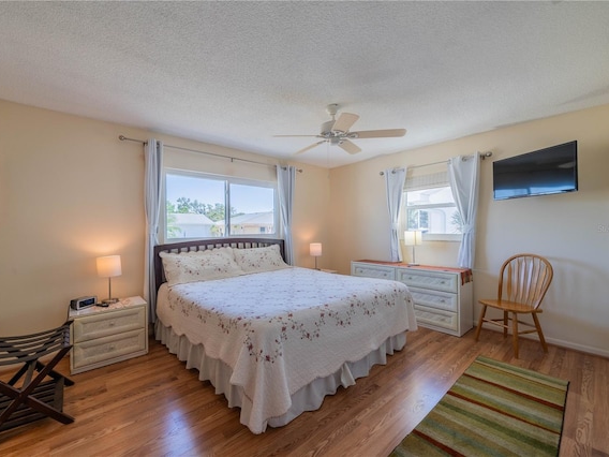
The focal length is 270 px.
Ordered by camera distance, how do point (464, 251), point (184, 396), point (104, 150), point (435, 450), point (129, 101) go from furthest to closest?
point (464, 251) > point (104, 150) > point (129, 101) > point (184, 396) > point (435, 450)

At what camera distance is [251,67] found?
2.04m

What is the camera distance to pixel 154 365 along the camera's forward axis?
2549 millimetres

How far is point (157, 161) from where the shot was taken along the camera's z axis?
3218mm

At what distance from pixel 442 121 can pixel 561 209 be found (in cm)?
159

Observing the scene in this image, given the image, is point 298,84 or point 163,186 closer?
point 298,84

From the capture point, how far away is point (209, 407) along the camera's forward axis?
1.96 metres

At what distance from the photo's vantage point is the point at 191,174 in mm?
3694

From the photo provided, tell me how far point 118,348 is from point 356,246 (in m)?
3.82

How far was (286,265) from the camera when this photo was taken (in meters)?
4.14

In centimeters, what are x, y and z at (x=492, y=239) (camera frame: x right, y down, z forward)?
(238, 14, 355)

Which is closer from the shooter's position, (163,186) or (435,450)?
(435,450)

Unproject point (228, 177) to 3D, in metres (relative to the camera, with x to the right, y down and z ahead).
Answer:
(-1.16, -0.77, 4.06)

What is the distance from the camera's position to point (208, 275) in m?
3.21

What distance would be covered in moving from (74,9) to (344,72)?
1733 mm

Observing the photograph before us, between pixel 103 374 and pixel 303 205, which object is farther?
pixel 303 205

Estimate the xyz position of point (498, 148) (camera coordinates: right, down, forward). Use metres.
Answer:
(2.40, -1.00, 3.48)

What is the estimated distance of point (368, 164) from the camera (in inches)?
191

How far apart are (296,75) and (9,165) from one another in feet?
9.24

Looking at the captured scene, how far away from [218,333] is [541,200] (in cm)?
372

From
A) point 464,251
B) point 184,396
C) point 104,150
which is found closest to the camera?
point 184,396

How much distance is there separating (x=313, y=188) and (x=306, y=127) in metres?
2.00

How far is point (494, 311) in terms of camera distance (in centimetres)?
354
